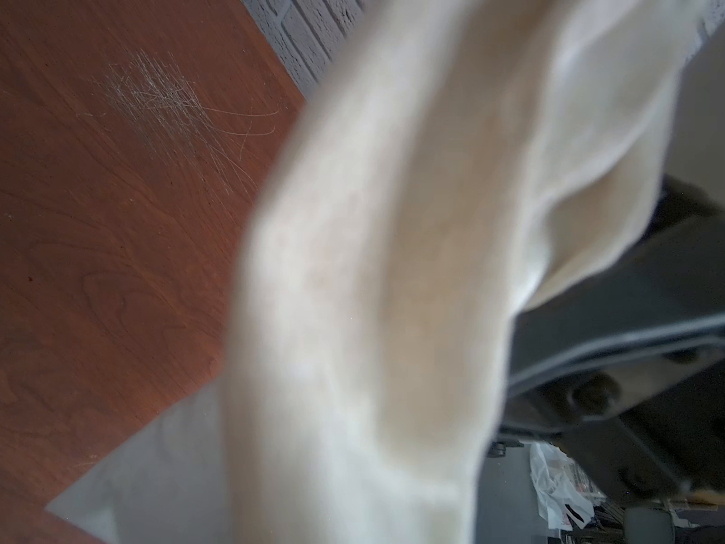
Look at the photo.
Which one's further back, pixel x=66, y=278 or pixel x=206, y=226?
Pixel x=206, y=226
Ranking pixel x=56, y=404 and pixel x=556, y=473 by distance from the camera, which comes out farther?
Pixel x=556, y=473
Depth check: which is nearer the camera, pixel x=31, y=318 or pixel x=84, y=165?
Pixel x=31, y=318
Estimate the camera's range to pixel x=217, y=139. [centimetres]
39.3 centimetres
